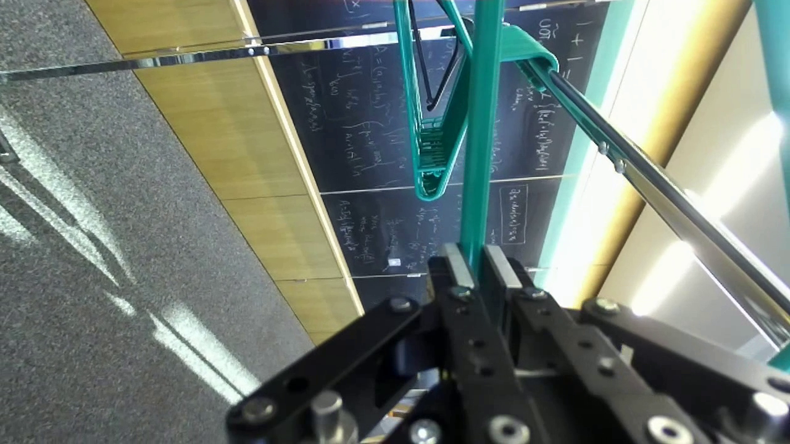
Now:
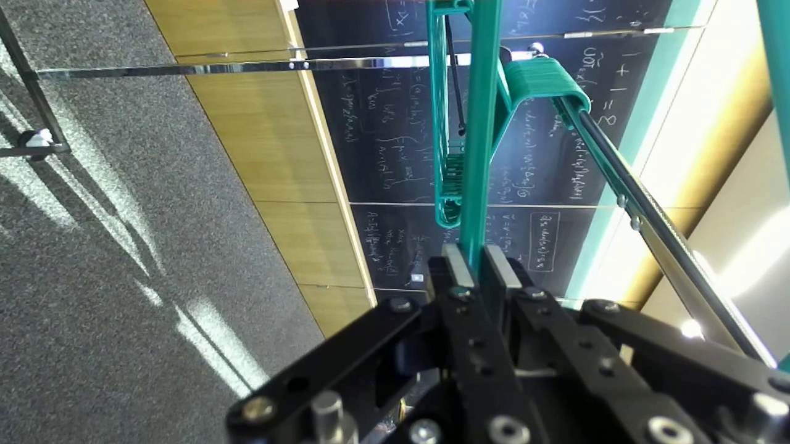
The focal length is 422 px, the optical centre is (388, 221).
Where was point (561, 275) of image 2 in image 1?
[533, 246]
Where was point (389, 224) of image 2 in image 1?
[362, 211]
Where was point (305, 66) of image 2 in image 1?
[262, 51]
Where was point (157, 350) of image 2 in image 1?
[136, 361]
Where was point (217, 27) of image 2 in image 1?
[165, 20]
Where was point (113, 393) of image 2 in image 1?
[93, 409]
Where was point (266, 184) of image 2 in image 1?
[232, 181]
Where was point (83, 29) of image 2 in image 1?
[17, 30]
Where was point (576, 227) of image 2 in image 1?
[543, 197]
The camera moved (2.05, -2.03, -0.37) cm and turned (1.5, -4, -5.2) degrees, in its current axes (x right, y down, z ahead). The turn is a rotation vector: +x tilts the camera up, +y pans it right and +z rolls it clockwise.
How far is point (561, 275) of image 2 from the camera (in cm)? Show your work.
Match in image 1: (533, 246)
Lens distortion: small
Corrected for the turn = (533, 246) rotated by (-1.5, 4, 5.2) degrees = (564, 273)
Parallax in x = 564 − 561 = 3 px, too small to triangulate
Depth by eye ≈ 302.3 cm
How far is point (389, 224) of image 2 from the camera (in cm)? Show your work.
Match in image 1: (362, 211)
Lens distortion: small
Corrected for the turn = (362, 211) rotated by (-1.5, 4, 5.2) degrees = (392, 221)
Parallax in x = 392 − 389 = 3 px, too small to triangulate
Depth by eye ≈ 284.9 cm
